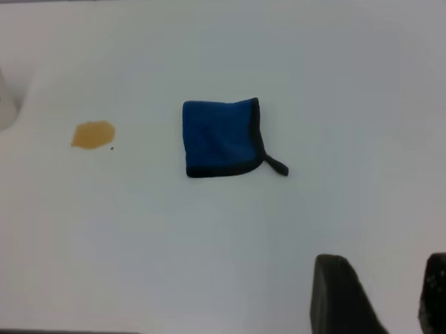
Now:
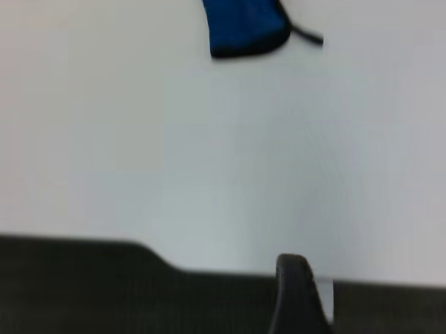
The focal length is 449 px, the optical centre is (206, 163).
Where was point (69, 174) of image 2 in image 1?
[79, 275]
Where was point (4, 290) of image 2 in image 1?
out of view
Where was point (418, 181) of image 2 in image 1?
[409, 271]
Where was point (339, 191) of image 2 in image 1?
hidden
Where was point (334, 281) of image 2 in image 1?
out of view
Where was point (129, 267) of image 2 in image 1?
out of view
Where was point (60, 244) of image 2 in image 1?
out of view
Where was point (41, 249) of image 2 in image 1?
out of view
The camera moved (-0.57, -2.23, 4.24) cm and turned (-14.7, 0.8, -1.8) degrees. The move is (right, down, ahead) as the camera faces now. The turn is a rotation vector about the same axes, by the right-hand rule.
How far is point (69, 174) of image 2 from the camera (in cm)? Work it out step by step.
In image 1: (79, 275)
Lens distortion: small
Corrected for the turn = (79, 275) rotated by (14.7, -0.8, 1.8) degrees = (74, 154)
Shift in y = 154 - 174 = -20 px
Pixels from centre = 154 - 163 = -9 px
Depth = (focal length · move down - pixels from centre · move ahead) / shift = (449 · (-2.23) - (-9) · 4.24) / (-20) = (-1001.27 - (-38.16)) / (-20) = -963.11 / (-20) = 48.2 cm
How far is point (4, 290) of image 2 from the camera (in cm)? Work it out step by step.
In image 1: out of view, so can't triangulate
Depth ≈ 45.3 cm
